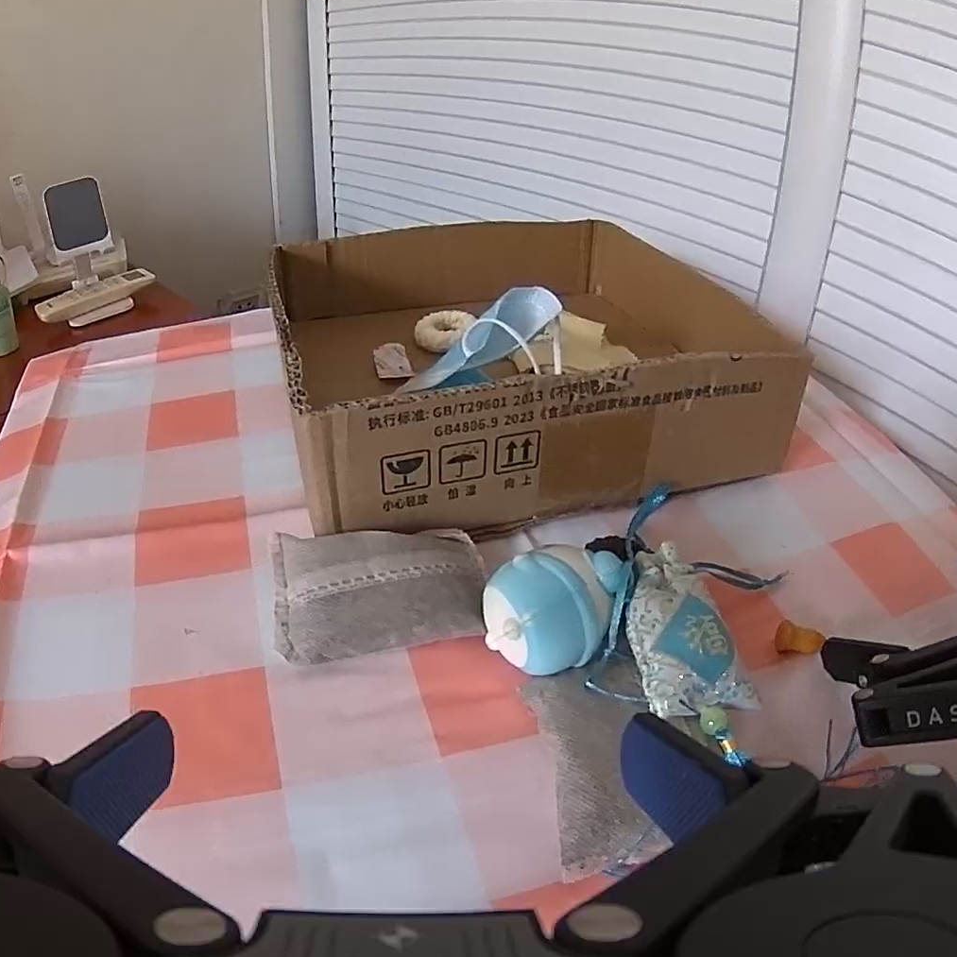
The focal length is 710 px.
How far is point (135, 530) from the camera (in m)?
0.33
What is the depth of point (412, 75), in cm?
73.4
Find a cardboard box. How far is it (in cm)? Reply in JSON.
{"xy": [707, 410], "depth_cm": 30.0}
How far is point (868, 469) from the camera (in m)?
0.35
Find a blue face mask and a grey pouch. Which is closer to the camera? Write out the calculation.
Blue face mask: at (523, 312), depth ~ 30.1 cm
Grey pouch: at (350, 593), depth ~ 27.1 cm
Depths: 27.1 < 30.1
Answer: grey pouch
